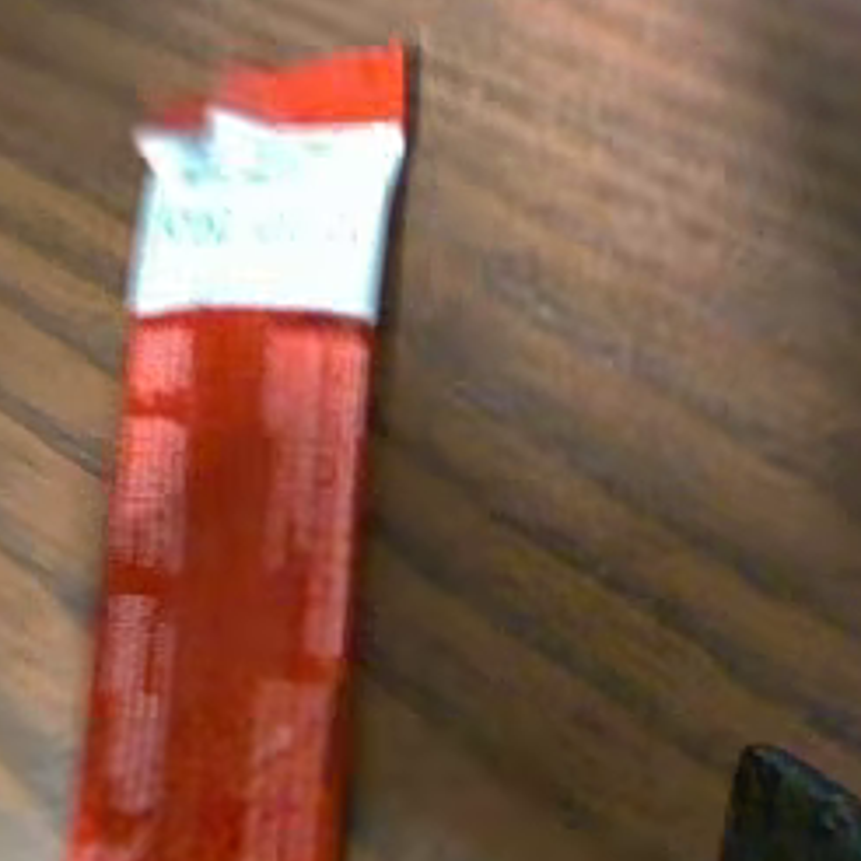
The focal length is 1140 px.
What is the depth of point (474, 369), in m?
0.134
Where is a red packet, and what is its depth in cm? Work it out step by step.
Location: (211, 789)
Edge pixels: (108, 553), (352, 575)
Apparent size = √((352 − 108)² + (575 − 553)²) = 245 px
Physical size ≈ 2.8 cm
Depth = focal length × physical size / apparent size = 1140 × 2.8 / 245 = 13.0 cm
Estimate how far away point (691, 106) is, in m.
0.136
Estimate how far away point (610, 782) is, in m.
0.122
